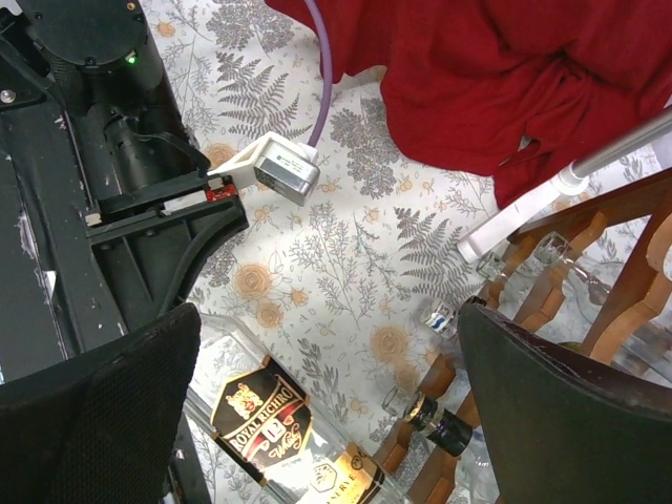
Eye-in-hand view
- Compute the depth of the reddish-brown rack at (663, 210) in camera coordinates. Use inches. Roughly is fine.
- 13in, roughly.
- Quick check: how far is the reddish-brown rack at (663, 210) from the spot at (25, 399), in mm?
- Roughly 405mm.
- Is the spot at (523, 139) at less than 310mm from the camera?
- no
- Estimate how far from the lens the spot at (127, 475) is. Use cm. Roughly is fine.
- Maybe 10cm.
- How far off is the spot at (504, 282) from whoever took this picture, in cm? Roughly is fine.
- Depth: 52cm.
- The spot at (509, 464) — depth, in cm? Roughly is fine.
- Maybe 11cm.
